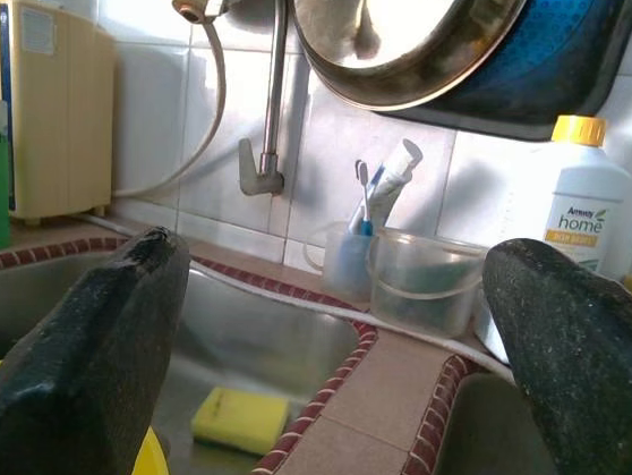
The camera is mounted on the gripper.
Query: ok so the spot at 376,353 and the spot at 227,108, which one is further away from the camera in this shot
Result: The spot at 227,108
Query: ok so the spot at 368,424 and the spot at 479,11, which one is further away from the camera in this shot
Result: The spot at 479,11
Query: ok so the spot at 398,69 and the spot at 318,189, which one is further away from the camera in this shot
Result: The spot at 318,189
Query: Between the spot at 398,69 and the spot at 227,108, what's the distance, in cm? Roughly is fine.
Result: About 27cm
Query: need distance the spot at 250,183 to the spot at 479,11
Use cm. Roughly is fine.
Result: About 30cm
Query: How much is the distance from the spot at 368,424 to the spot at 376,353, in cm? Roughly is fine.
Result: About 11cm
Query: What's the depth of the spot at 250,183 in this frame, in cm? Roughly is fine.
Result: About 55cm
